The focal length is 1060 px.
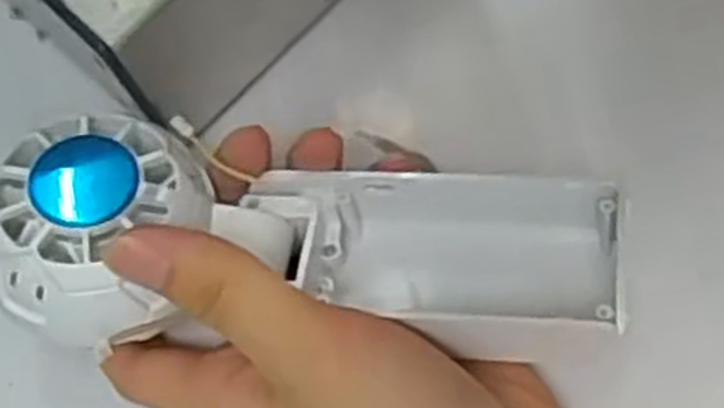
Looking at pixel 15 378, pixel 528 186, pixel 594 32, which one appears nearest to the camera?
pixel 528 186

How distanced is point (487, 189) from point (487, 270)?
0.024m

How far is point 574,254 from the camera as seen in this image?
0.290 metres

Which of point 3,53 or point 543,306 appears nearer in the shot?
point 543,306

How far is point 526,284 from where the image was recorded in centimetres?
29.3

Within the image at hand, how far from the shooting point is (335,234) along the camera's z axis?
29.9 cm

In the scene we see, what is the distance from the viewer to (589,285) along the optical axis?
0.946 feet

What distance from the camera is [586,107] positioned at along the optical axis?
1.185 feet

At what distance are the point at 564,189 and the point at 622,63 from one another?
9.9 cm

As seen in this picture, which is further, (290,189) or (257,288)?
(290,189)

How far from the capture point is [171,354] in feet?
0.967

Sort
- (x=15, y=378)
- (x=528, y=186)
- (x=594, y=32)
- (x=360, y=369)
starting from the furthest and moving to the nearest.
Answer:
(x=594, y=32)
(x=15, y=378)
(x=528, y=186)
(x=360, y=369)

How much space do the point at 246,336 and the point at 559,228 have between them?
0.092 m

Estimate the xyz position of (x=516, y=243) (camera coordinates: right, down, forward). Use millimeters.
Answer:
(43, 11, 294)

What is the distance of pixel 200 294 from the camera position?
0.845ft

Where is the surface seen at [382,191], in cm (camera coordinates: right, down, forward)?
(0.6, -0.4, 29.2)

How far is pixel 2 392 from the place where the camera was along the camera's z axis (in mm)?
326

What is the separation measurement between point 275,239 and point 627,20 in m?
0.152

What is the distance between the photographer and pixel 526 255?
29.3 cm

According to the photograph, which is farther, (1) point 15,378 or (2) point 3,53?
(2) point 3,53

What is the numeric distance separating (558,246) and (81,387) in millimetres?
147

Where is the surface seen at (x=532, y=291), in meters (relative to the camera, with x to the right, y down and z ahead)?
(0.047, 0.024, 0.293)
